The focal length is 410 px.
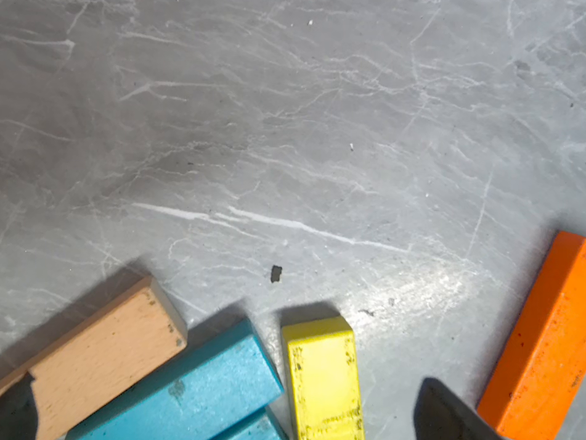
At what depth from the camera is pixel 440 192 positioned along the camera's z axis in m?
0.199

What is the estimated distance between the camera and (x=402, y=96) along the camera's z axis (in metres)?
0.185

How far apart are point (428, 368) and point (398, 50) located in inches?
5.41

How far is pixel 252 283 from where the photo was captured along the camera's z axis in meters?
0.186

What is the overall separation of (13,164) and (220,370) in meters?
0.116

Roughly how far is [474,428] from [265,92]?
5.02 inches

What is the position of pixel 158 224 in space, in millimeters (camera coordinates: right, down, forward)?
(-58, 2, 171)

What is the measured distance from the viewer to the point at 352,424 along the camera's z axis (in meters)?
0.194

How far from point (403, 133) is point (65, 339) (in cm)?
16.4

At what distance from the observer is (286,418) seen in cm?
20.3

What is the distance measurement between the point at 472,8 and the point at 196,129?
13.0cm

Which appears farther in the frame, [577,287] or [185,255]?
[577,287]

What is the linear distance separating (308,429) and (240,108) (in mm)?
131

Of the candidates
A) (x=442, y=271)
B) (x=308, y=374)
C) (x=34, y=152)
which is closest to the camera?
(x=34, y=152)

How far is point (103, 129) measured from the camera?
0.519 ft

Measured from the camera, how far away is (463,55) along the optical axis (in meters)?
0.188

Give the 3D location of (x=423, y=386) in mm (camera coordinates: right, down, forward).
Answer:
(28, 35, 106)

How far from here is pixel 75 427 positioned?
0.559 feet

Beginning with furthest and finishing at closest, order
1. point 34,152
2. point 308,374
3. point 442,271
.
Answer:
point 442,271 → point 308,374 → point 34,152

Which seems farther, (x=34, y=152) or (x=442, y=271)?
(x=442, y=271)

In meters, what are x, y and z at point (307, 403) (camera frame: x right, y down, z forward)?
(0.004, 0.071, 0.187)

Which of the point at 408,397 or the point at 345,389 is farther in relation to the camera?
the point at 408,397

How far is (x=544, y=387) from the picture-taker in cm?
21.4
